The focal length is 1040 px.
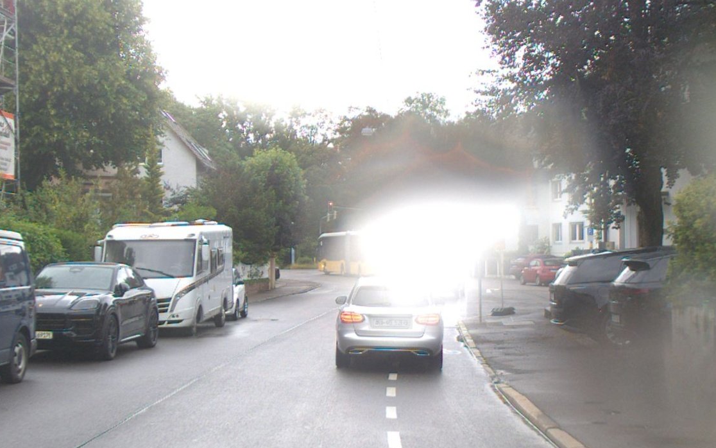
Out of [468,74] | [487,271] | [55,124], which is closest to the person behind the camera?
[468,74]

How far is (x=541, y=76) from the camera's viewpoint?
2166 cm

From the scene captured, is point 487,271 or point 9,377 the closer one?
point 9,377

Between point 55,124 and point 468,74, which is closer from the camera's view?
point 468,74

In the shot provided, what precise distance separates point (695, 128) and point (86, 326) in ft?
39.4

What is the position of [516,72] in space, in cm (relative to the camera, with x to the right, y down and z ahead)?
(328, -297, 2169)

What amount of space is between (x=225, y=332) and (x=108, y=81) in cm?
1993

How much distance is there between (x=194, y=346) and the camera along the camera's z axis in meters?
20.9

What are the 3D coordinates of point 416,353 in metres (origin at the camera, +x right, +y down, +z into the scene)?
(0.90, 1.89, 15.86)

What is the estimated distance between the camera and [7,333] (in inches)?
525

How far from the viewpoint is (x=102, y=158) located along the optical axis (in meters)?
42.9

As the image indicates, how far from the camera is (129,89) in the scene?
43.6m

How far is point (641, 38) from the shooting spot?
1985 centimetres

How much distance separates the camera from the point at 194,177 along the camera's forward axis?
205 ft

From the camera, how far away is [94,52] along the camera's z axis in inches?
1661

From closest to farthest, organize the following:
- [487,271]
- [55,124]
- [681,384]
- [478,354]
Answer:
[681,384]
[478,354]
[55,124]
[487,271]

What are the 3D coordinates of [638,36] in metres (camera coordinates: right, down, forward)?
(5.66, -3.60, 21.25)

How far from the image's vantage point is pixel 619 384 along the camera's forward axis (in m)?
13.7

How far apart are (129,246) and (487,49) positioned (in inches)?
368

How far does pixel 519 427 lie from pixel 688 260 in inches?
179

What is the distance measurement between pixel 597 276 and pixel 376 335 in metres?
6.03

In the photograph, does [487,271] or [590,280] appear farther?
[487,271]

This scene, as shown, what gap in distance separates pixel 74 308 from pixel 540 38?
10.1m
